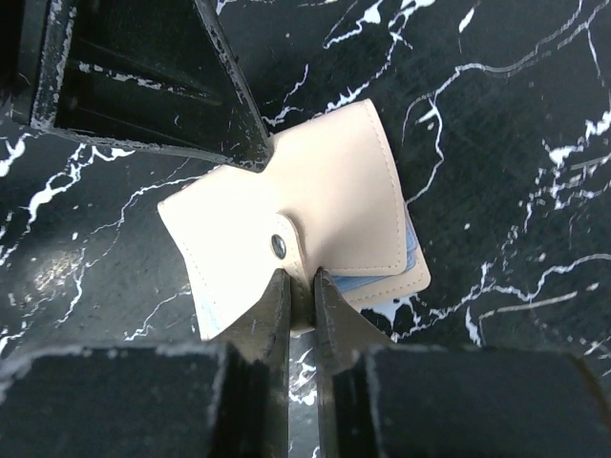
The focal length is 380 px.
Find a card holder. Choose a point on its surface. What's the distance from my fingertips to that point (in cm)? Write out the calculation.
Where the fingertips would meet: at (304, 281), depth ~ 14.9 cm
Card holder: at (326, 195), depth ~ 15.6 cm
Forward = object depth - fingertip depth = 15.6 - 14.9 = 0.7 cm
Right of the fingertips ~ 0.9 cm
Down from the fingertips ~ -3.5 cm
Distance = sqrt(forward**2 + right**2 + down**2) = sqrt(0.7**2 + 0.9**2 + (-3.5)**2) = 3.7 cm
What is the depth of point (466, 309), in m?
0.15
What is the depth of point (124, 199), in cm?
19.0
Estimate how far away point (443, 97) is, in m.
0.15
